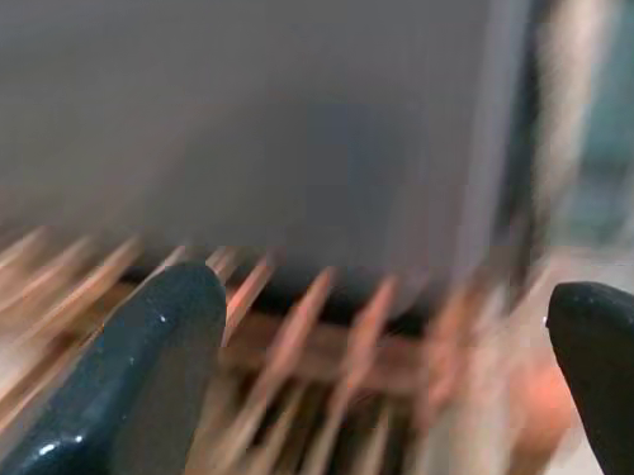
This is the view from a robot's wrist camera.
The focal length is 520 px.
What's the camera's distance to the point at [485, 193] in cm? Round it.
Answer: About 27 centimeters.
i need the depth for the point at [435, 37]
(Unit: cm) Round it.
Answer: About 25 centimeters.
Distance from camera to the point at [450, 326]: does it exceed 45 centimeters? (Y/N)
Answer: N.
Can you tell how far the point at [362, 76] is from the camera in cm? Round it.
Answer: About 27 centimeters.
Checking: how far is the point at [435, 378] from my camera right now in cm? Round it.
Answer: About 31 centimeters.
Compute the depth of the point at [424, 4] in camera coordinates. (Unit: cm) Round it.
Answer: About 24 centimeters.
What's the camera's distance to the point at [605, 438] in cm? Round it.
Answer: About 8 centimeters.
